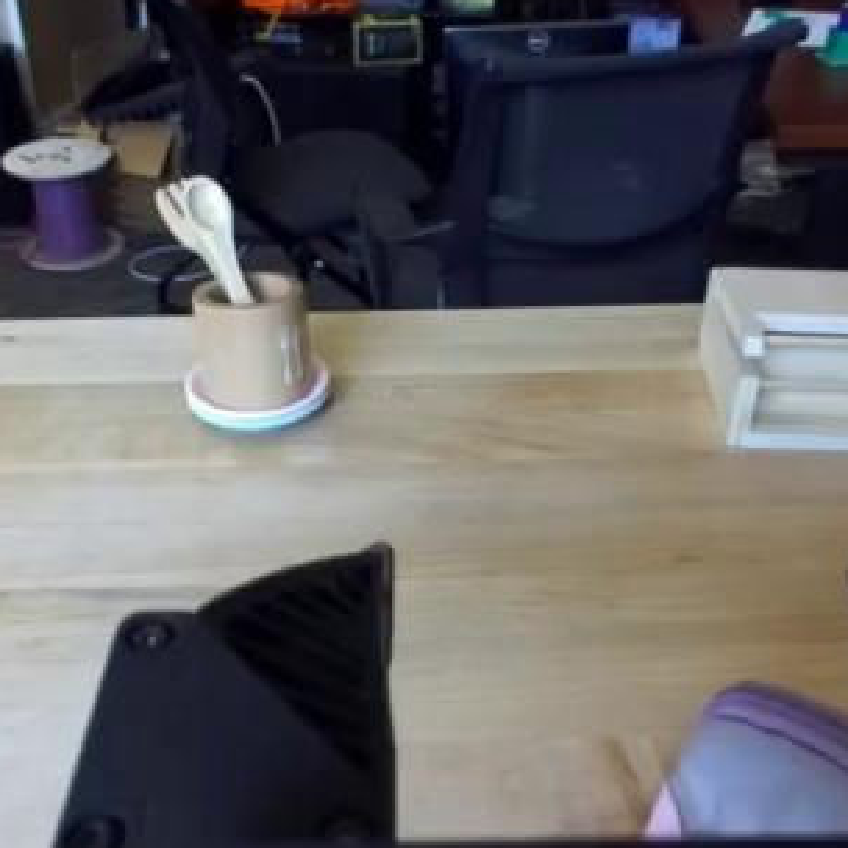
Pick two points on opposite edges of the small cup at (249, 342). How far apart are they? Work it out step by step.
Actual span ~ 5.6 cm
Endpoints: (199, 349), (306, 335)
Apparent span = sqrt((306 - 199)**2 + (349 - 335)**2) = 108 px
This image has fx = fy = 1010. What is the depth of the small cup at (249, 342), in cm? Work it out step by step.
Depth = focal length * actual span / apparent span = 1010 * 5.6 / 108 = 52.4 cm
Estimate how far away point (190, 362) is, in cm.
57.7
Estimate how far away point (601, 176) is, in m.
1.10
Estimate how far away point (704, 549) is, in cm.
44.2
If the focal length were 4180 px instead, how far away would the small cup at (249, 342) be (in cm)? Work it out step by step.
Depth = focal length * actual span / apparent span = 4180 * 5.6 / 108 = 216.7 cm
